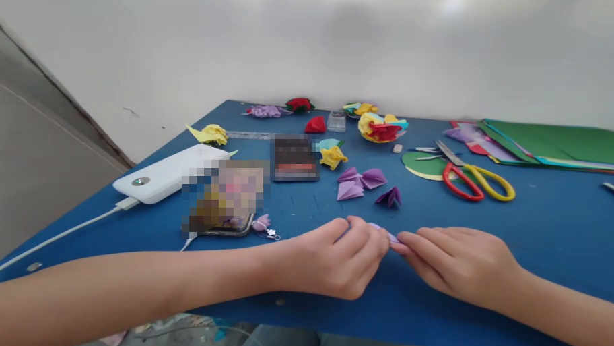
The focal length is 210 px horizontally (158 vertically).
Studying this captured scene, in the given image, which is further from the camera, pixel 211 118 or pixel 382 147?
pixel 211 118

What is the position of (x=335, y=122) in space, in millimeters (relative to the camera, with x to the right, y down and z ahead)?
(72, -169, 533)

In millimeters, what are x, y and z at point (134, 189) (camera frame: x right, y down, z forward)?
(-225, 29, 282)

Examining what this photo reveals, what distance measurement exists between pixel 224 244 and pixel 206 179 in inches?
5.29

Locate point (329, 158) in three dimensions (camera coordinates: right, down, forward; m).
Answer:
(0.039, -0.034, 0.366)

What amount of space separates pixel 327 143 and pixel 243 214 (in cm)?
22.0

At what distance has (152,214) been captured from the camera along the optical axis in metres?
0.267

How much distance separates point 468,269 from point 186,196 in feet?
1.054

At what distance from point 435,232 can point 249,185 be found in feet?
0.812

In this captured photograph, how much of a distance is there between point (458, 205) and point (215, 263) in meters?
0.342

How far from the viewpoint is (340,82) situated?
60.2 cm

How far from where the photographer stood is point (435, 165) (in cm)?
39.9

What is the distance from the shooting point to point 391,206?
30.5 centimetres

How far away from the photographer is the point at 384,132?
413 millimetres

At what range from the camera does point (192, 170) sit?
0.311 metres

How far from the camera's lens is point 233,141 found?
1.445 feet

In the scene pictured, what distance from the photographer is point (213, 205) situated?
28.0 cm

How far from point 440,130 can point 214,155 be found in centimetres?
53.5

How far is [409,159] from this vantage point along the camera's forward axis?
0.415 m
